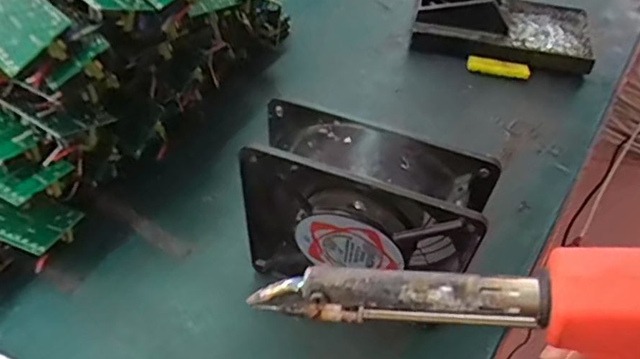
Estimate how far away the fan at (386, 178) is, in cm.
29.5
